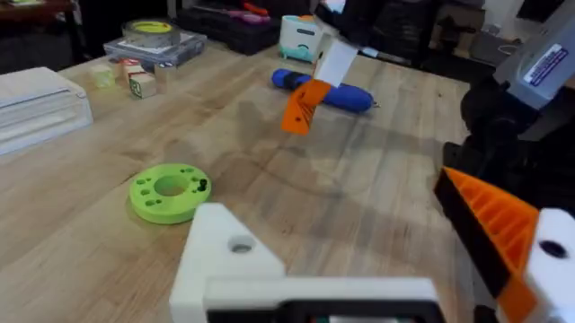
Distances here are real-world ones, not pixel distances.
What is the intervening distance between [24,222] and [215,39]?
661 millimetres

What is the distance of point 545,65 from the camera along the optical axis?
14.08 inches

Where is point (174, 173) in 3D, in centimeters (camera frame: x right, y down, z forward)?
(-13.2, 1.1, 39.2)

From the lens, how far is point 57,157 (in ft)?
1.363

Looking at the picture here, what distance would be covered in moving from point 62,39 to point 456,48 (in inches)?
122.84

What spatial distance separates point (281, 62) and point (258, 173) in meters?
0.441

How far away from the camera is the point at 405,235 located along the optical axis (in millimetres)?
389

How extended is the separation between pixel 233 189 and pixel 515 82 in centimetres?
35.7

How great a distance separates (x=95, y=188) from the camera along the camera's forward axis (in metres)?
0.381

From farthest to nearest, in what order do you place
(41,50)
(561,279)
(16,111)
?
(41,50) → (16,111) → (561,279)

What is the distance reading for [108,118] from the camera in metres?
0.502

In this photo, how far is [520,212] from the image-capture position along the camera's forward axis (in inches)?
5.16

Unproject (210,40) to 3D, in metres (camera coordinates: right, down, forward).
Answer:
(-0.194, -0.324, 0.856)

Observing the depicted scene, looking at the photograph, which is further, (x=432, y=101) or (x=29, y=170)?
(x=432, y=101)

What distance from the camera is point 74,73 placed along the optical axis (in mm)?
607

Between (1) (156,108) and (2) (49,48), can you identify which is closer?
(1) (156,108)

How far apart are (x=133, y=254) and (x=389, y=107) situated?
0.547m

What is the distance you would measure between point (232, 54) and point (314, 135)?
384mm

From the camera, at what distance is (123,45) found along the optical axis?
0.660m

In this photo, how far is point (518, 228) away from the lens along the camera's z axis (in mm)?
126

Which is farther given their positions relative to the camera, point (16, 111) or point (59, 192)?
point (16, 111)

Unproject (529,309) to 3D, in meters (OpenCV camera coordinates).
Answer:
(0.077, 0.045, 0.102)

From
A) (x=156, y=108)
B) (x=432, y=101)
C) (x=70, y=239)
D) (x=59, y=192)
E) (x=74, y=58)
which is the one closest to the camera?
(x=70, y=239)
